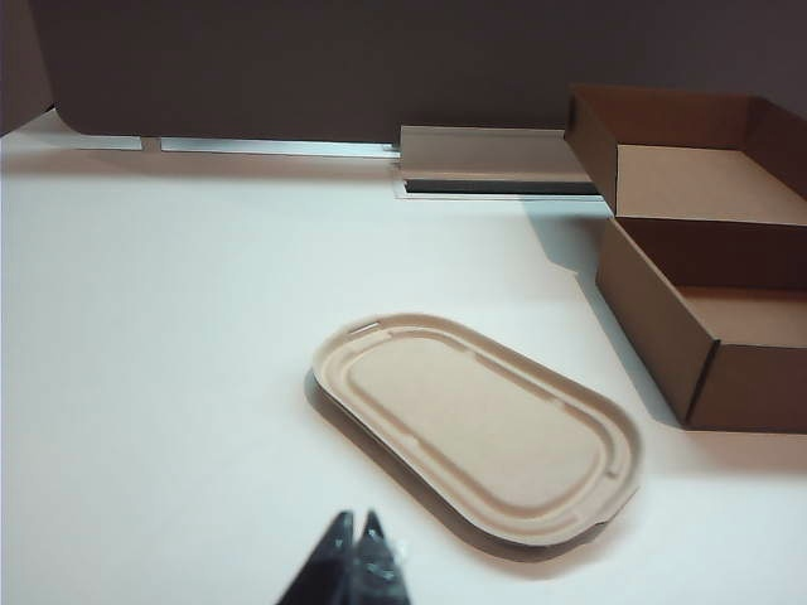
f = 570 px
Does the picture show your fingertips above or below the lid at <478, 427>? In the picture, the fingertips are below the lid at <478, 427>.
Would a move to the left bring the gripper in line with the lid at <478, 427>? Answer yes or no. No
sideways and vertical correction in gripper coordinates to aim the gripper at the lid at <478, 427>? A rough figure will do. Move 4 centimeters to the right and 14 centimeters down.
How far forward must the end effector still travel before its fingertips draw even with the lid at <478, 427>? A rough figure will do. 18 centimeters ahead.
